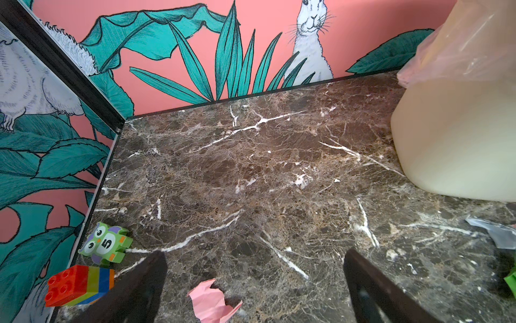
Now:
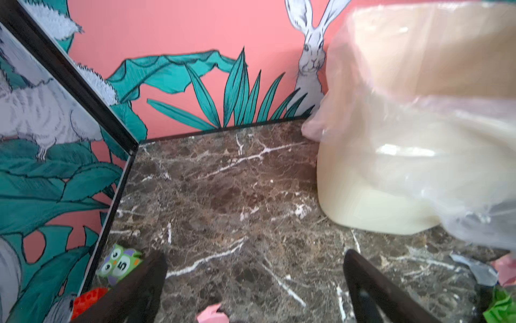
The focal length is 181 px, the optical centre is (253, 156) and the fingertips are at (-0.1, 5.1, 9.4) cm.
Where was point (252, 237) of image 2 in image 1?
[249, 209]
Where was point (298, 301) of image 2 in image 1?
[299, 273]
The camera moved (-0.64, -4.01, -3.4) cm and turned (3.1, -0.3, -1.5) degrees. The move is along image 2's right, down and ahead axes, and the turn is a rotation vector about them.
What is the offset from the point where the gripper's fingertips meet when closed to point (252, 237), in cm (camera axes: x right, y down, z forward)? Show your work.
In image 1: (249, 209)
Lens distortion: small, but non-square pixels can throw off triangulation
Depth ≈ 34.5 cm
Right of the camera ≈ -0.1 cm
Down from the camera ≈ 14.4 cm
From the fingertips = (right, down, depth) - fingertips = (-0.1, 14.4, 34.5) - (-0.1, 5.1, 9.4) = (0.0, 9.3, 25.1) cm
Would the fingertips close on that exact spot? no
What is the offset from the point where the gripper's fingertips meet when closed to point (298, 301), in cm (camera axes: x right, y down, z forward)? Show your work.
In image 1: (299, 273)
Lens distortion: small, but non-square pixels can throw off triangulation
Depth ≈ 28.3 cm
Right of the camera ≈ 7.1 cm
Down from the camera ≈ 21.2 cm
From the fingertips = (right, down, depth) - fingertips = (7.1, 21.2, 28.3) - (-0.1, 5.1, 9.4) = (7.2, 16.1, 18.9) cm
Would the fingertips close on that exact spot? no
